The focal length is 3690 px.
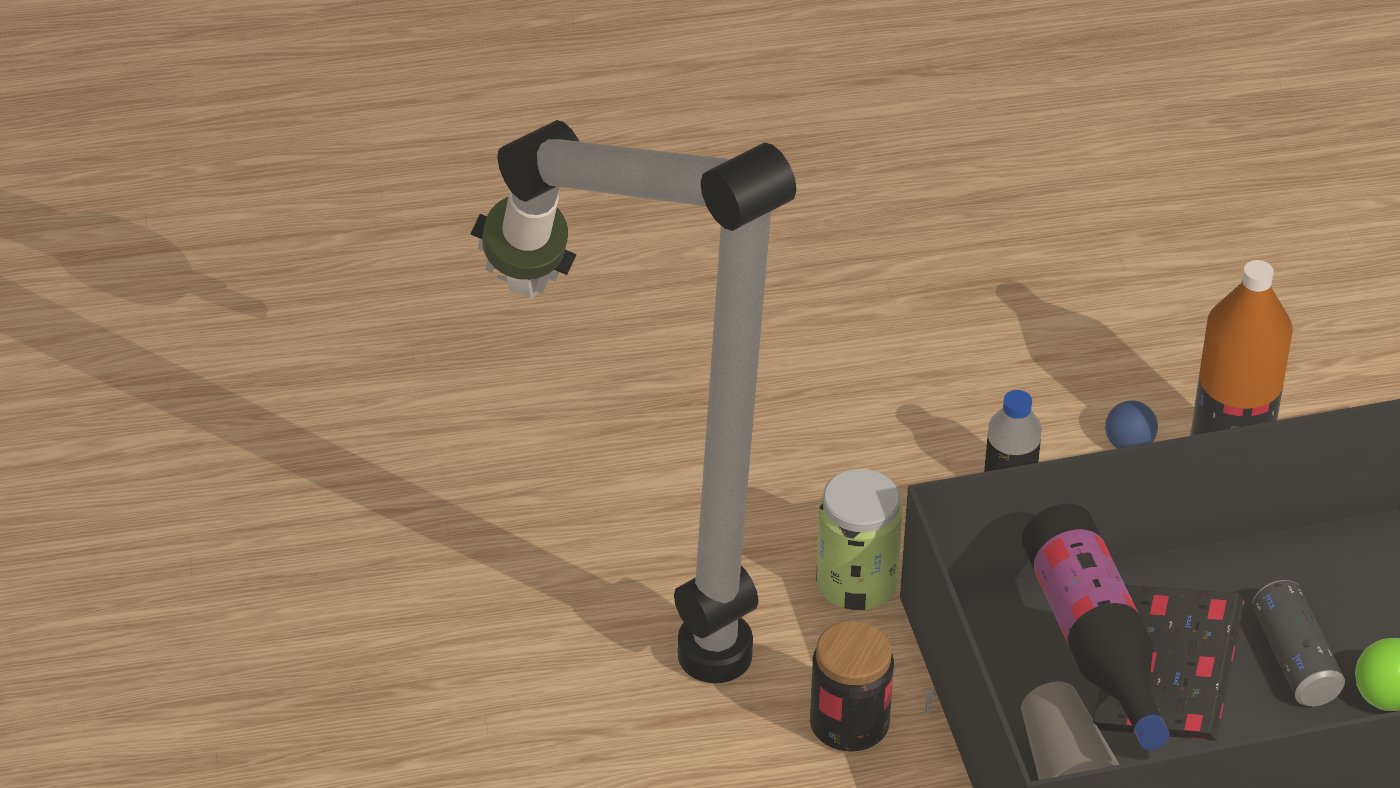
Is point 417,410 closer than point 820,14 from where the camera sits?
Yes

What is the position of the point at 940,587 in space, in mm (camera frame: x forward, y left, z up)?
(3671, -239, -192)

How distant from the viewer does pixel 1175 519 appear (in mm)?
3869

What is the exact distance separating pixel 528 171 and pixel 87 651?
0.719 m

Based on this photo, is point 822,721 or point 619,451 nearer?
point 822,721

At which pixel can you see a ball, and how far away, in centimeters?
[1131, 424], 396.8 centimeters

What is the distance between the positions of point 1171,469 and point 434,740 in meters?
0.807

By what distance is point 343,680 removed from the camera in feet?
12.363

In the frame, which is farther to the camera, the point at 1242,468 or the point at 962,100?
the point at 962,100

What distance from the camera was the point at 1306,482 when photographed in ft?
12.728

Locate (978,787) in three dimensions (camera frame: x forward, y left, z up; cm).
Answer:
(365.4, -27.6, -39.0)

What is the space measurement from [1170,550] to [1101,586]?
28.3 cm

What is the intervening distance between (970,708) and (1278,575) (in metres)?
0.438

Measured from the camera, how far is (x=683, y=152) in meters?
4.347

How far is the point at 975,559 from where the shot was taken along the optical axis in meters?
3.835

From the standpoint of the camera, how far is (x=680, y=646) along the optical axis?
12.348ft

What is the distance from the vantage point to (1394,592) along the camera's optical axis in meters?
3.864

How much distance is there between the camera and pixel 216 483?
3.961 meters
